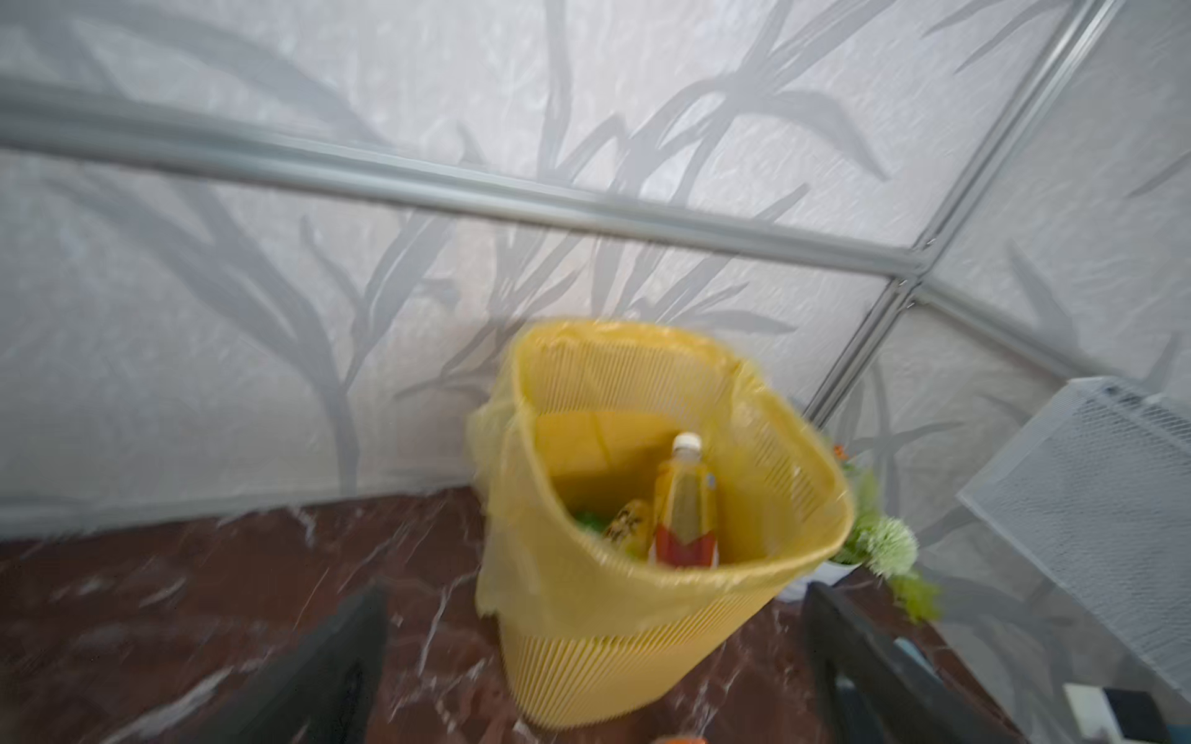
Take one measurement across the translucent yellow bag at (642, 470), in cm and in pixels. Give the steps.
Physical size ≈ 30.2 cm
Edges: (477, 608), (758, 375)
Size in pixels = √((758 − 477)² + (608 − 375)²) = 365 px
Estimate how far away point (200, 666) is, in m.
0.377
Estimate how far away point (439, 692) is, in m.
0.405
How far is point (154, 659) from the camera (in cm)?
37.2
